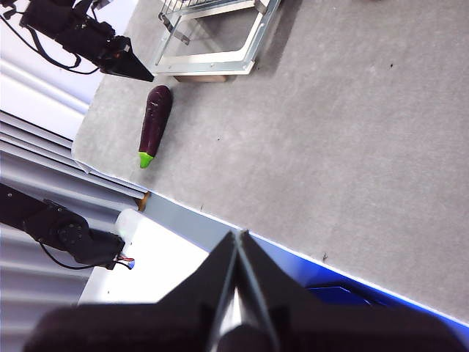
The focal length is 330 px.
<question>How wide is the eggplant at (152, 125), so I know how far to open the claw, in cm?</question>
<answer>4.3 centimeters</answer>
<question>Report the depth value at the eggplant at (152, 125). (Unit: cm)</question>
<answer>64.0 centimeters</answer>
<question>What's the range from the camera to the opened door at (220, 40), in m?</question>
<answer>0.651 meters</answer>
